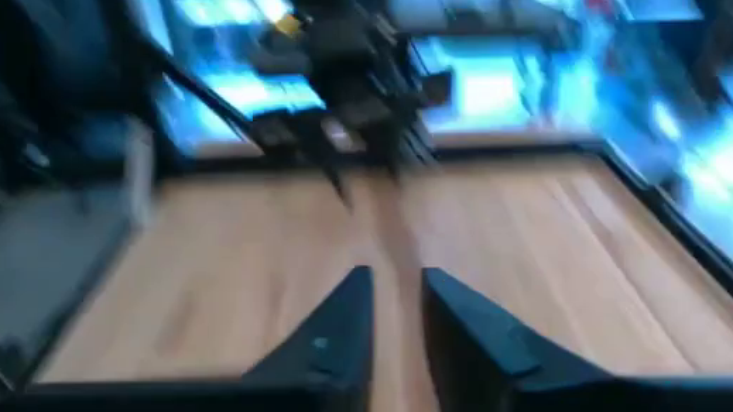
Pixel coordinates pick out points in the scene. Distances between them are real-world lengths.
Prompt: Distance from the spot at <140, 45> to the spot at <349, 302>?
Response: 685 mm

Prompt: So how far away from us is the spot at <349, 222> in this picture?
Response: 635 mm

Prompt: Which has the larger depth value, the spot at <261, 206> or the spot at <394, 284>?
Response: The spot at <261, 206>

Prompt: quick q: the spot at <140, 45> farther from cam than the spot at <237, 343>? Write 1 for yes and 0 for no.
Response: 1

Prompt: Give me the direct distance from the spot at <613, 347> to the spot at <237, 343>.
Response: 374 mm

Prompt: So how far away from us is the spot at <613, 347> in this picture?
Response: 446 mm

